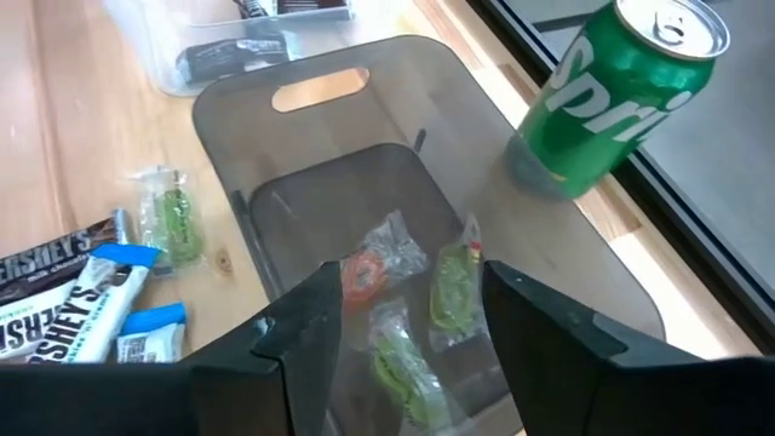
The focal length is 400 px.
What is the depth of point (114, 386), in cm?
3.4
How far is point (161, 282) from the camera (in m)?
0.21
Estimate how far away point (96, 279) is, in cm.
19.1
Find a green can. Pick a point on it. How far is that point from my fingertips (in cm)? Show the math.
Where the fingertips would meet: at (423, 281), depth ≈ 10.9 cm
Green can: at (633, 70), depth ≈ 18.1 cm
Forward = object depth − fingertip depth = 18.1 − 10.9 = 7.2 cm
Right of the fingertips ≈ 10.5 cm
Down from the fingertips ≈ -8.5 cm
Total distance = √(forward² + right² + down²) = √(7.2² + 10.5² + (-8.5)²) = 15.3 cm
